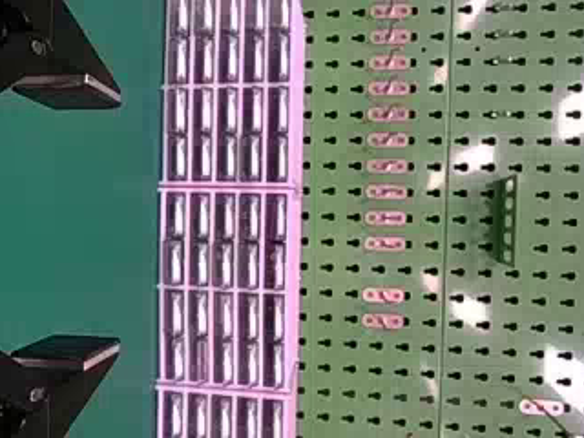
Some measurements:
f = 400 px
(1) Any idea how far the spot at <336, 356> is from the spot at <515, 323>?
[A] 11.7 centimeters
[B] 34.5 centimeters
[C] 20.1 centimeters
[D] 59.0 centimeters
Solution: B
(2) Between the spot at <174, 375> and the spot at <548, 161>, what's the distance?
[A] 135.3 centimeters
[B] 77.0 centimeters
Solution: B
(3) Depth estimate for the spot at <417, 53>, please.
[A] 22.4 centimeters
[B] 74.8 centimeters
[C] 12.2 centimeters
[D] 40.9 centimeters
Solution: B
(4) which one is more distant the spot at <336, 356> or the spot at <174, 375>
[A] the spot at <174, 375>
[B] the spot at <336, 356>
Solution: B
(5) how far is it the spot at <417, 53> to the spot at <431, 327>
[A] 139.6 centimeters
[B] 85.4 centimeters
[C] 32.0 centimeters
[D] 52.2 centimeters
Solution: D
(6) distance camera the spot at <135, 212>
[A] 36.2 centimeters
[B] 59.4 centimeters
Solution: B
